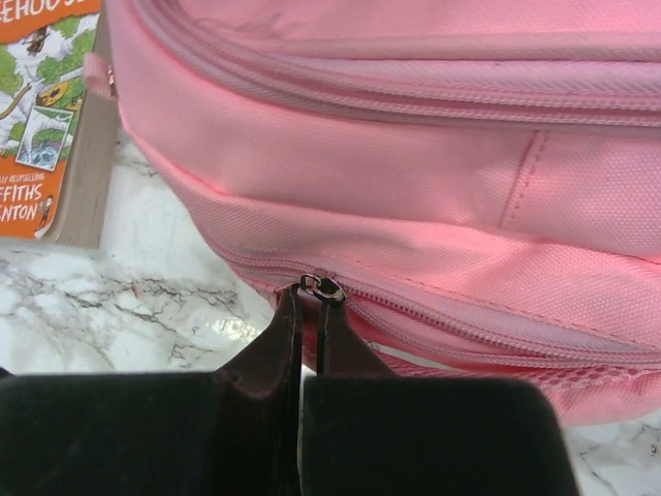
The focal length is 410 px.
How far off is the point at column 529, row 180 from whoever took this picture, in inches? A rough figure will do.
about 4 in
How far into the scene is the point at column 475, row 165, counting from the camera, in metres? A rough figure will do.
about 0.10 m
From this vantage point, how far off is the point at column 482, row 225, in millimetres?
about 111 mm
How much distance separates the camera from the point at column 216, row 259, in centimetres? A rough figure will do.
about 25 cm
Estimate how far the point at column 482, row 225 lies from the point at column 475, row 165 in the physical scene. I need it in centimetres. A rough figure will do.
about 2 cm
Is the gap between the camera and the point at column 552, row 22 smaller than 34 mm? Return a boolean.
false
